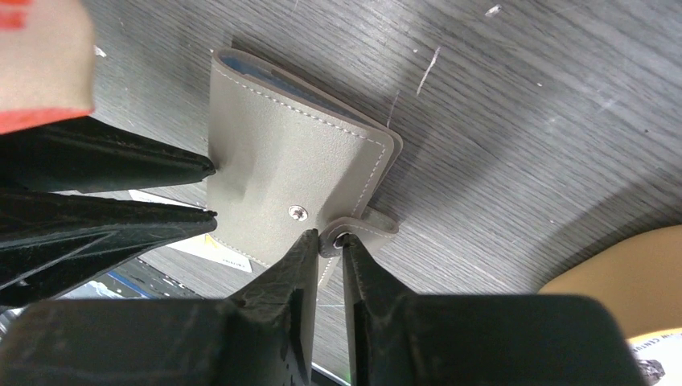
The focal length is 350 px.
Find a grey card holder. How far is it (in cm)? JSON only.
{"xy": [301, 153], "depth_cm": 13.0}
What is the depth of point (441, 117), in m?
0.123
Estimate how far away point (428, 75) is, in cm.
11.6
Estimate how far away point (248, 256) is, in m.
0.189
